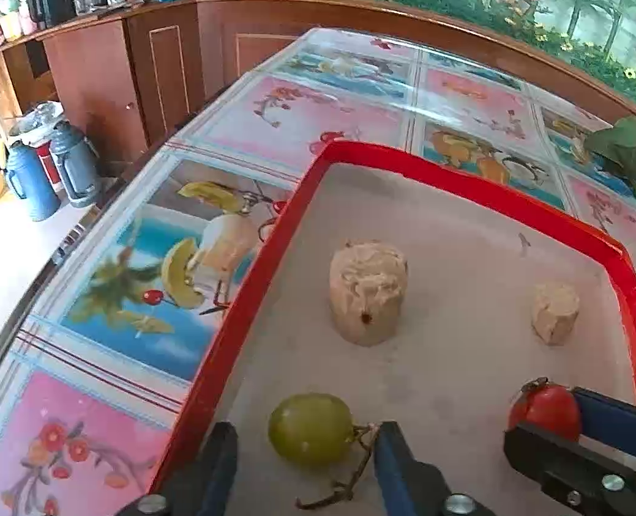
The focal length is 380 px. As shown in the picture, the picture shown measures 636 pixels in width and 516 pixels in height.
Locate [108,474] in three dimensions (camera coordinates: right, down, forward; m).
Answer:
(-0.075, 0.073, 0.101)

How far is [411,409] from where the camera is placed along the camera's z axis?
13.1 cm

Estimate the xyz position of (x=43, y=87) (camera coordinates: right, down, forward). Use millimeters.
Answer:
(-1299, -932, 1349)

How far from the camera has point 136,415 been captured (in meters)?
0.118

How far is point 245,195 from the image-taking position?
20.3 centimetres

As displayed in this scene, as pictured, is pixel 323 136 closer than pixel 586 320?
No

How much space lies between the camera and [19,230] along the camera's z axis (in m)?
1.210

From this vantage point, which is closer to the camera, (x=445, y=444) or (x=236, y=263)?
(x=445, y=444)

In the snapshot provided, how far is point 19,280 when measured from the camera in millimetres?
1039

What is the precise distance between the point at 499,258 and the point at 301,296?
11.4cm

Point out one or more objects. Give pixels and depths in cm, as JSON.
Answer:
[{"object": "red-rimmed tray", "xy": [462, 181], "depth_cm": 19.7}, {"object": "green grape", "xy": [310, 430], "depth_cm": 10.4}, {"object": "red tomato", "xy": [545, 411], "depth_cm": 10.7}]

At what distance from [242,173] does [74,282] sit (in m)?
0.111

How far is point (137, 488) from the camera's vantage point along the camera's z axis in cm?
10.1

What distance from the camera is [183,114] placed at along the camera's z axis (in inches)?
50.51

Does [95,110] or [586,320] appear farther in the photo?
[95,110]

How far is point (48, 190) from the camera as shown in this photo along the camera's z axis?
1.222m

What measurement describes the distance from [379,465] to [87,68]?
1479 mm

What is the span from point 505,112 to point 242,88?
271 mm
